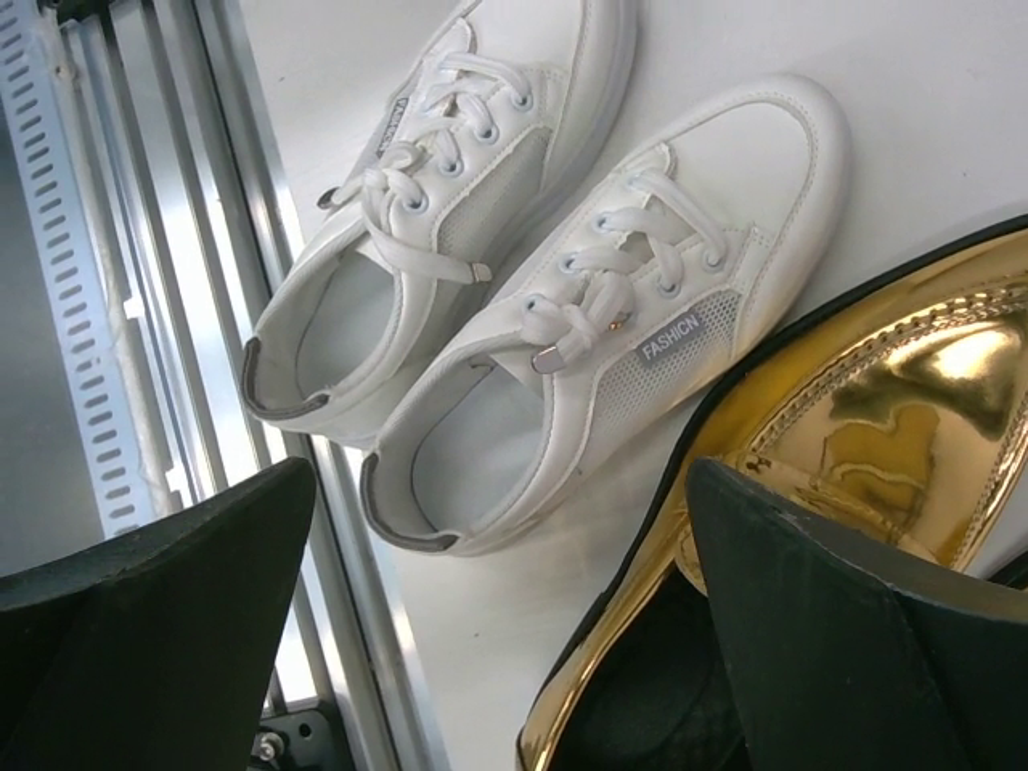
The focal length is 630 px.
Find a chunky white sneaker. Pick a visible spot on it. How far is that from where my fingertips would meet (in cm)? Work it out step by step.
Where the fingertips would meet: at (498, 476), depth ≈ 14.9 cm
Chunky white sneaker: at (498, 124), depth ≈ 23.4 cm
Ahead = object depth - fingertip depth = 23.4 - 14.9 = 8.5 cm
Right of the fingertips ≈ -0.2 cm
Down from the fingertips ≈ -12.0 cm
Straight-line distance = √(ahead² + right² + down²) = √(8.5² + (-0.2)² + (-12.0)²) = 14.7 cm
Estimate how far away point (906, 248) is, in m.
0.25
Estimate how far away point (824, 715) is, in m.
0.09
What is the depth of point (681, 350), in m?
0.23
